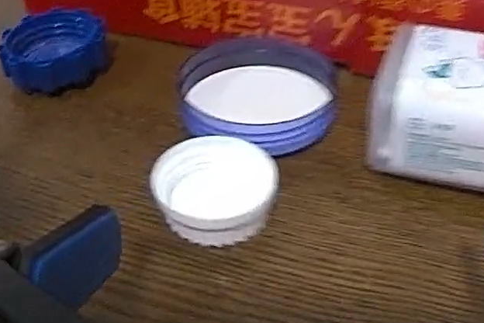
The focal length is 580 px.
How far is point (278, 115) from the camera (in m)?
0.237
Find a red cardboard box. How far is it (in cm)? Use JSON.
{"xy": [307, 12], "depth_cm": 25.7}
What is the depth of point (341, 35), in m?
0.260
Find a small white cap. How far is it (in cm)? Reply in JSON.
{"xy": [214, 189], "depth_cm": 18.5}
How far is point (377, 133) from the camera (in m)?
0.202
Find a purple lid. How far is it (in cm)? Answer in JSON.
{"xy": [258, 94], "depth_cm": 24.9}
